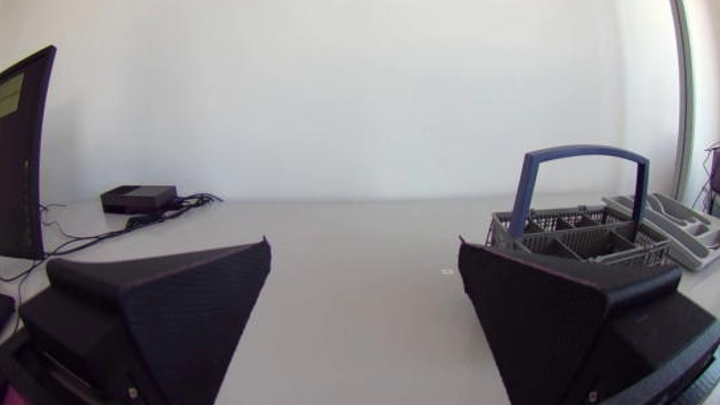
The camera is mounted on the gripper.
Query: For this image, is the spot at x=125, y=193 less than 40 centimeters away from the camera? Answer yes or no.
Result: No.
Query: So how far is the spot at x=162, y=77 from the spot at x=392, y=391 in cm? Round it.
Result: Approximately 94 centimeters.
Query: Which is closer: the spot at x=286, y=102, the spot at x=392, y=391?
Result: It's the spot at x=392, y=391.
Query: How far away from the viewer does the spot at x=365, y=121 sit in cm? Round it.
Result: 76 centimeters or so.
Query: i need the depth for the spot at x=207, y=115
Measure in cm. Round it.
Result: Close to 74 centimeters.
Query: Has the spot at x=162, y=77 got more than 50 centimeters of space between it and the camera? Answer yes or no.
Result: Yes.
